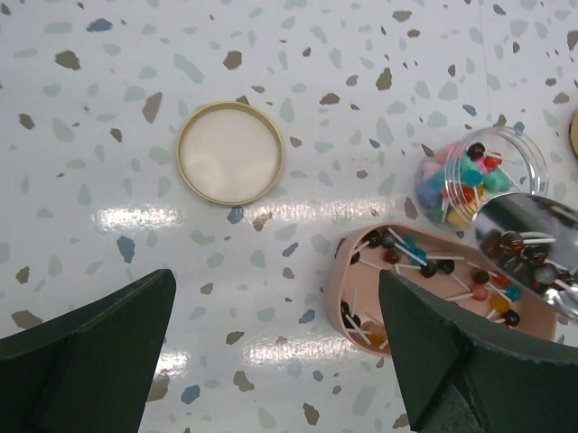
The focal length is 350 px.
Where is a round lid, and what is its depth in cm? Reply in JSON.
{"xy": [229, 148], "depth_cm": 29.4}
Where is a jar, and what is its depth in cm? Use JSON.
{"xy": [497, 160], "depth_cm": 30.7}
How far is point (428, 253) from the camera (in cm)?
30.9
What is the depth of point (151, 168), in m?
0.282
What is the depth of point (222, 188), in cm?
29.1
